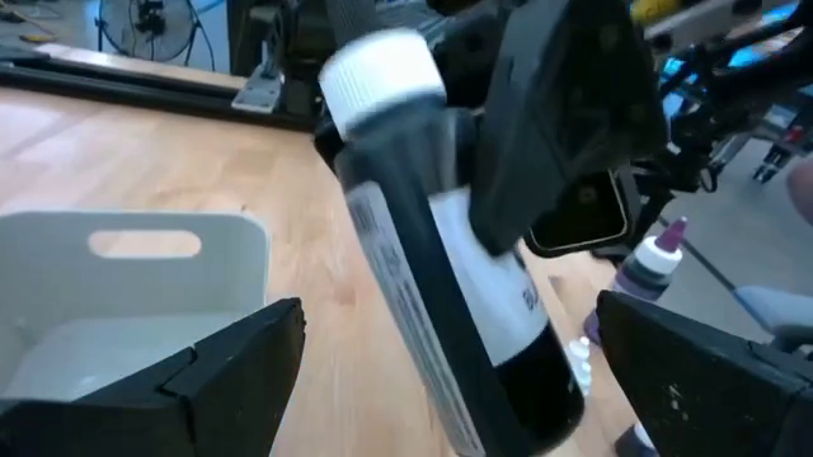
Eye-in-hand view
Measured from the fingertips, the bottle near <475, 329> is 20 millimeters away.
